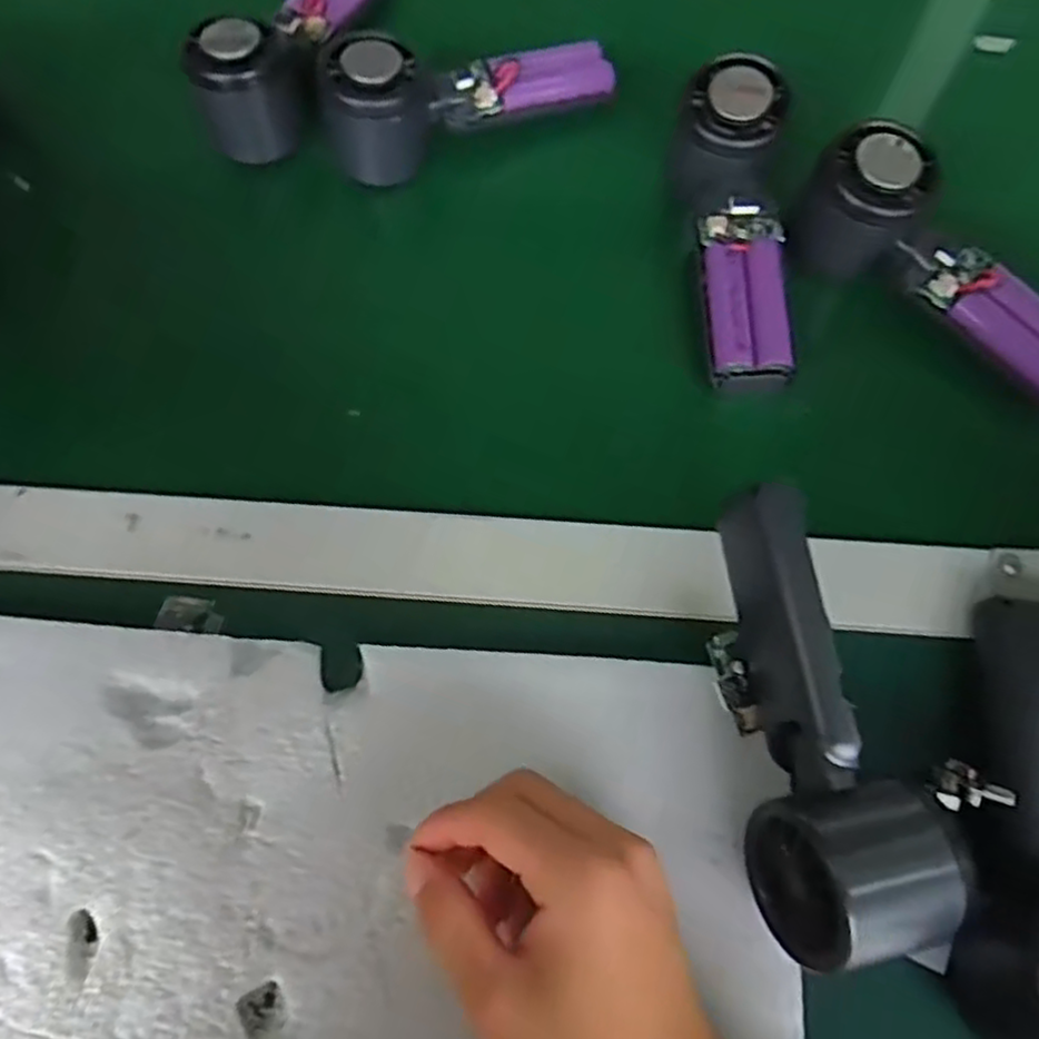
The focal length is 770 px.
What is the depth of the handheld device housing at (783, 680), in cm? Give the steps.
Opposite edges: (731, 504), (940, 946)
Physical size: about 18.3 cm
Apparent size = sqrt((940 - 731)^2 + (946 - 504)^2) = 489 px
Distance from the camera = focal length * physical size / apparent size = 770 * 18.3 / 489 = 28.8 cm
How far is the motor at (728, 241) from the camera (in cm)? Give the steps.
Opposite edges: (728, 54), (735, 391)
Physical size: about 16.8 cm
Apparent size = sqrt((735 - 728)^2 + (391 - 54)^2) = 337 px
Distance from the camera = focal length * physical size / apparent size = 770 * 16.8 / 337 = 38.4 cm
